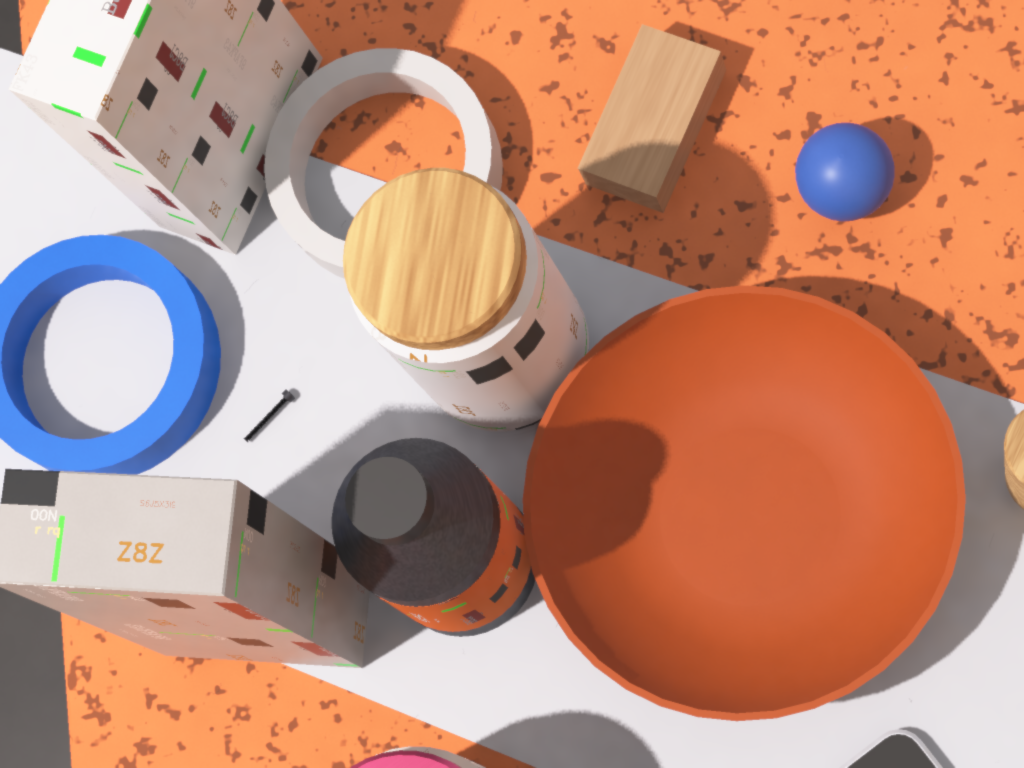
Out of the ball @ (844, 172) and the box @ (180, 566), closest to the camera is the box.
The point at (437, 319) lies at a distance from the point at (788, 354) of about 17.0 centimetres.
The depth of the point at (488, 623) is 100.2 centimetres.
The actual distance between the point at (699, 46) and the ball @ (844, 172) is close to 8.9 centimetres.
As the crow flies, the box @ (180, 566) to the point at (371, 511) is 8.1 centimetres.
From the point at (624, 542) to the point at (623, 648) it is 4.8 centimetres.
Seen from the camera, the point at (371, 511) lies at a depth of 89.8 centimetres.
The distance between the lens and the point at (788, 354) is 100.2 centimetres.
